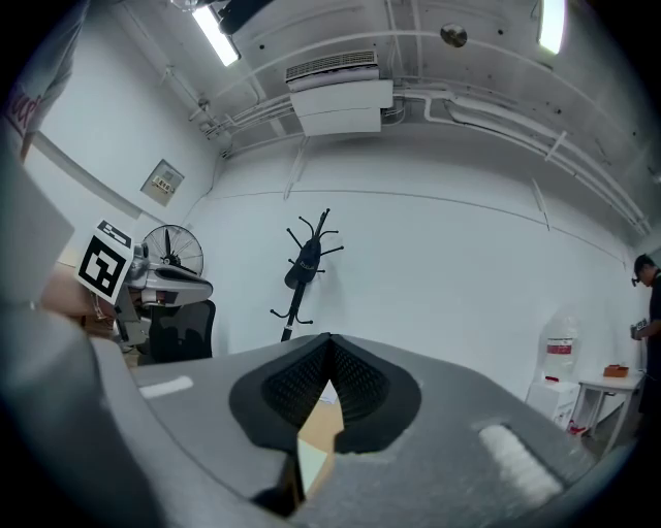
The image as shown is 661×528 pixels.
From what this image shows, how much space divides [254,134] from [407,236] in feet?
8.242

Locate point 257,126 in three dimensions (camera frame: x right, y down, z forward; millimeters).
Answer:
(-1028, -1895, 1687)

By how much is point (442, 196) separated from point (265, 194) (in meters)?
1.686

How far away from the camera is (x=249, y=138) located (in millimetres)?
1870

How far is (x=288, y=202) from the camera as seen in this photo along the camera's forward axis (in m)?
1.410

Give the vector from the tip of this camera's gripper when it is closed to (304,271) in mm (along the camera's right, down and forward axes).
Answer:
(-138, 15, 749)

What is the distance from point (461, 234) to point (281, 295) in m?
1.369

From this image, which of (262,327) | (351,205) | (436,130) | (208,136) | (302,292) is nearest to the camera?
(302,292)

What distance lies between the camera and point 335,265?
1074 mm

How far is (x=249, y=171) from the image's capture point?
183.6 centimetres

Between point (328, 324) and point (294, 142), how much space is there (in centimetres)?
221.1

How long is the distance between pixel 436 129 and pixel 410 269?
1864mm

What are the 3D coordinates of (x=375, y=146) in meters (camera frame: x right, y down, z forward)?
(0.486, -1.214, 1.427)

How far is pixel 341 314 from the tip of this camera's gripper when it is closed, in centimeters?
89.7

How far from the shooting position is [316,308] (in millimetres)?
1005

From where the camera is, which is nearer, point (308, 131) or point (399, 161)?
point (399, 161)

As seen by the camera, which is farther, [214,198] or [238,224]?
[214,198]

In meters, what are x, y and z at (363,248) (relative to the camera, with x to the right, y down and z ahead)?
(0.228, -0.081, 1.064)

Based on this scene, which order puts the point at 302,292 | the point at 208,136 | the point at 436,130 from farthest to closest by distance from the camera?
1. the point at 208,136
2. the point at 436,130
3. the point at 302,292

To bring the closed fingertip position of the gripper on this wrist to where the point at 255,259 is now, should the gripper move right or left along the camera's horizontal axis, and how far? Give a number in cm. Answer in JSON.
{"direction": "left", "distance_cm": 64.3}

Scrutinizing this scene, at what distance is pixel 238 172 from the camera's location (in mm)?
1923

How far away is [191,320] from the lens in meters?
0.809

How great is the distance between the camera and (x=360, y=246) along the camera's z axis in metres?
1.071

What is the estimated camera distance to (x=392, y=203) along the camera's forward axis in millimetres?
1126

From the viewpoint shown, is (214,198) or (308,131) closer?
(308,131)

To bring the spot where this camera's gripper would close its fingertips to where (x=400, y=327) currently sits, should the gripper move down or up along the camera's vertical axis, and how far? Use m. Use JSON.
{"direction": "down", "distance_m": 0.349}

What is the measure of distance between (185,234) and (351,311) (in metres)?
1.776
